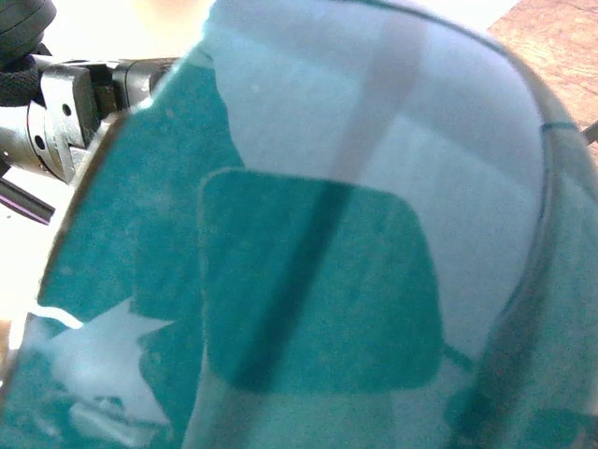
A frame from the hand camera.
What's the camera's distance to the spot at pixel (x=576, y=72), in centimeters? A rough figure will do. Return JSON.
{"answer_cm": 35}
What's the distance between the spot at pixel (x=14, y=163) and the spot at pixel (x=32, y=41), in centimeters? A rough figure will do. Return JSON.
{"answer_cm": 6}
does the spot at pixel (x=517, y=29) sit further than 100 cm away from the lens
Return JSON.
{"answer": false}
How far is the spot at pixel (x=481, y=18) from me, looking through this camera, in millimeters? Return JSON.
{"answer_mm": 552}
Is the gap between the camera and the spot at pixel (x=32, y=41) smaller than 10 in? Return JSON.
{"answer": true}
